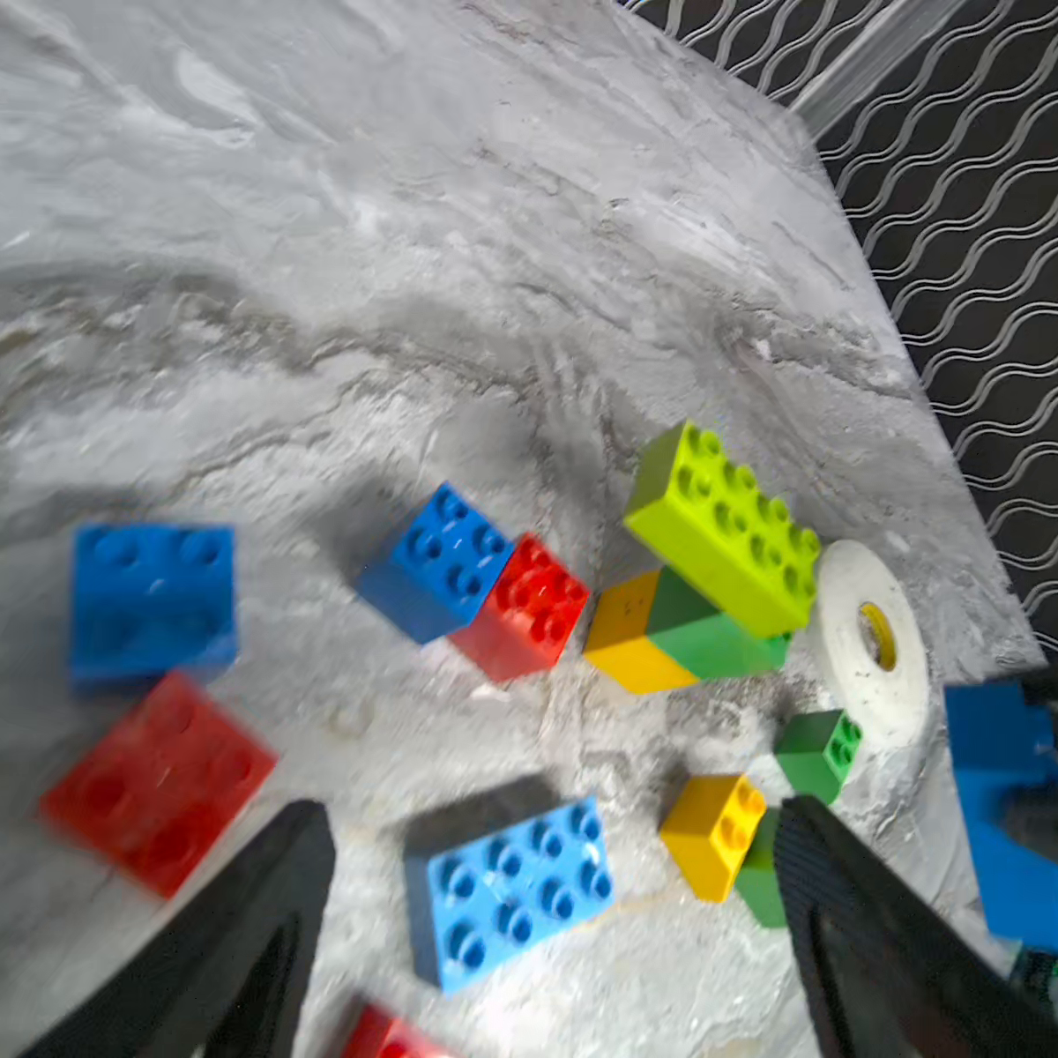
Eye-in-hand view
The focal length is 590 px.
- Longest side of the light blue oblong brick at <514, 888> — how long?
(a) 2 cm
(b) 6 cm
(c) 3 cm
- (b) 6 cm
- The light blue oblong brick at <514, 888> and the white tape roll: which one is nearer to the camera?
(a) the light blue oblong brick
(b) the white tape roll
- (a) the light blue oblong brick
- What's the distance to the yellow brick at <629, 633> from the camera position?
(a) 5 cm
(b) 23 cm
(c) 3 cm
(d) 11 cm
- (b) 23 cm
